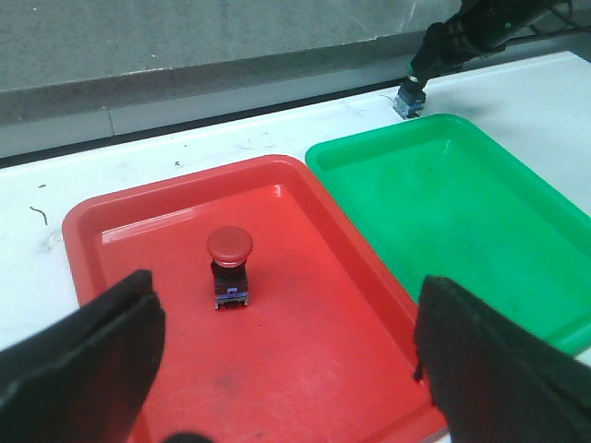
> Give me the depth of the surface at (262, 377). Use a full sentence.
The surface at (262, 377) has a depth from the camera of 37.2 centimetres.
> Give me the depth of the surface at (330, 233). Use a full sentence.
The camera is separated from the surface at (330, 233) by 47.6 centimetres.
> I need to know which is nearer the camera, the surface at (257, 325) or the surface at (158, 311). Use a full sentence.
In the comparison between the surface at (257, 325) and the surface at (158, 311), the closer to the camera is the surface at (158, 311).
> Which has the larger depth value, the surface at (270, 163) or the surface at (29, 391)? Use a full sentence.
Comparing the surface at (270, 163) with the surface at (29, 391), the object at greater depth is the surface at (270, 163).
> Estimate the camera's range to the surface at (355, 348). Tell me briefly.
The camera depth at the surface at (355, 348) is 39.9 centimetres.
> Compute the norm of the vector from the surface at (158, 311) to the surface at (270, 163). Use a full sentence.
The Euclidean distance from the surface at (158, 311) to the surface at (270, 163) measures 43.3 centimetres.
